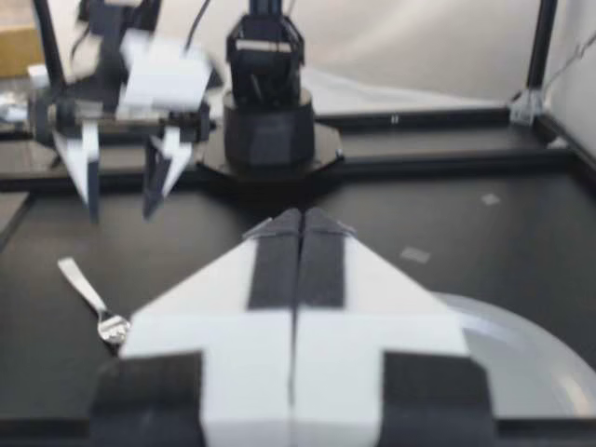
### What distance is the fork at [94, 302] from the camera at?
Around 57.1cm.

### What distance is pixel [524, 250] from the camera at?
Around 62.6cm.

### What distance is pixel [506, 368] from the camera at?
Around 47.6cm.

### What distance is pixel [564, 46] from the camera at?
Around 83.6cm.

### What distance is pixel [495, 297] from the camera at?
Around 55.7cm.

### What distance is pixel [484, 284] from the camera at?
Around 57.5cm.

